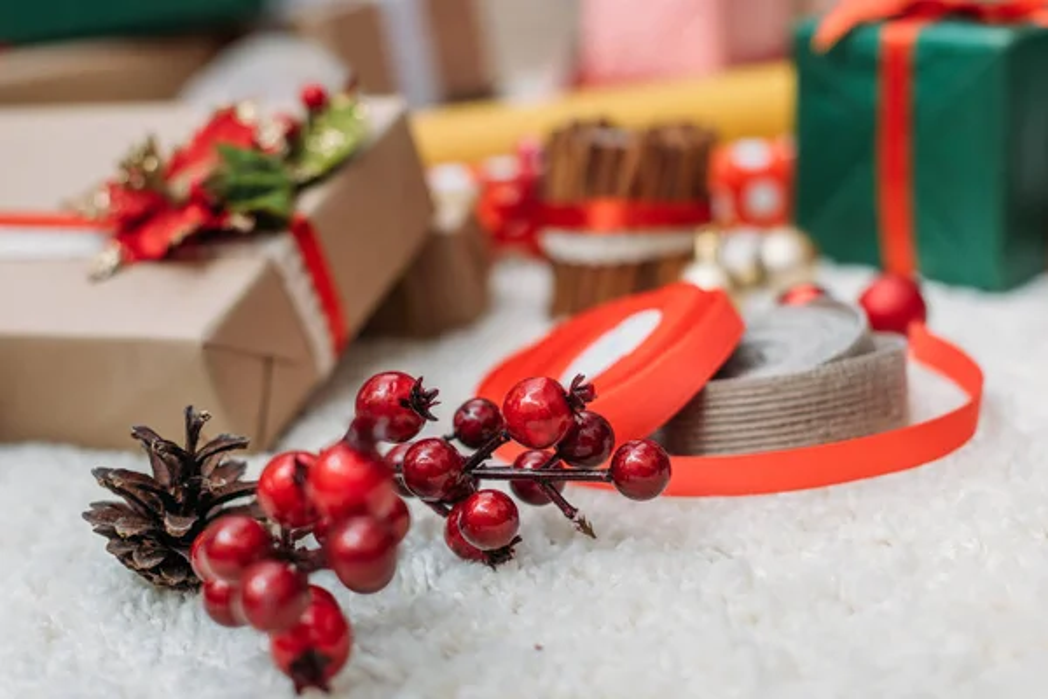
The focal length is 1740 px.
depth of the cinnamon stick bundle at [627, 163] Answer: 29.7 in.
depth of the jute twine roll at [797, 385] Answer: 23.1 in.
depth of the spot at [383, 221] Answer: 29.1 in.
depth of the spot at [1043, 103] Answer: 30.2 in.
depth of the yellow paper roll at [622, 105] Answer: 38.9 in.
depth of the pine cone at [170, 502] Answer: 21.5 in.
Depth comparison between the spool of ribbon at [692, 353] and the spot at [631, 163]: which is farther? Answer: The spot at [631, 163].
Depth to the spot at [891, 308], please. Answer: 26.3 in.
